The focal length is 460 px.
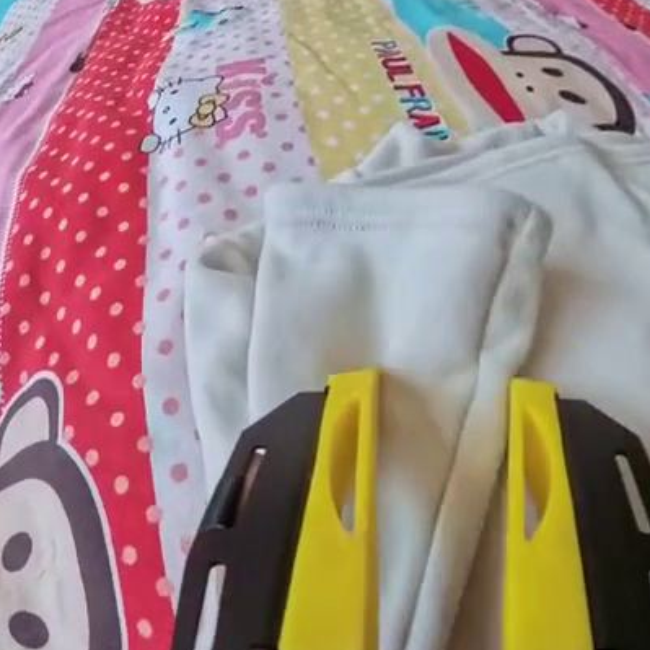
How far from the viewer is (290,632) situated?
62 mm

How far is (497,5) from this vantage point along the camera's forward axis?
41.9 cm

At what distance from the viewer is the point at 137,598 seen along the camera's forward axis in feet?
0.521

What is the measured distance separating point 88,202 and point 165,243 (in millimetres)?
76

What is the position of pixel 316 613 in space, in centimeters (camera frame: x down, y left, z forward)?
(4.5, 0.3, 6.4)

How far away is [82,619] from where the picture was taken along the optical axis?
0.519ft

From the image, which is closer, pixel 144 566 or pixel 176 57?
pixel 144 566

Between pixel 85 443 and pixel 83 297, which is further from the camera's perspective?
pixel 83 297

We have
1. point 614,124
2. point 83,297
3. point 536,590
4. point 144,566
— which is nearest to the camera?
point 536,590

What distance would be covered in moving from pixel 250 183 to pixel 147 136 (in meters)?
0.100

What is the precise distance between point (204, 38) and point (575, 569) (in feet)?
1.483

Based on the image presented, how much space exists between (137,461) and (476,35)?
41.8 cm

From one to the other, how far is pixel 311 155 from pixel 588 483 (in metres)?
0.241

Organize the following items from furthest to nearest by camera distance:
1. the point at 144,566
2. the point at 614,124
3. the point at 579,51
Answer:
the point at 579,51
the point at 614,124
the point at 144,566

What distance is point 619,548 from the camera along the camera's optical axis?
6.2 centimetres

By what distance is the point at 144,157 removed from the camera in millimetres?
284

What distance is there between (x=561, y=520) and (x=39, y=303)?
0.268m

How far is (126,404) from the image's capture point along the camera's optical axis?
0.654 ft

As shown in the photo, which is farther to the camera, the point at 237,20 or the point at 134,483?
the point at 237,20

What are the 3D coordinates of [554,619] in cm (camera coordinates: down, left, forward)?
(4.5, -3.3, 5.5)

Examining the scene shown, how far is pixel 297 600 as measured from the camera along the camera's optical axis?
0.220 ft

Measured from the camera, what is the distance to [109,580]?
16.4cm

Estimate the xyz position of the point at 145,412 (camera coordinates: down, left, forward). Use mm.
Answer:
(36, 79, 196)
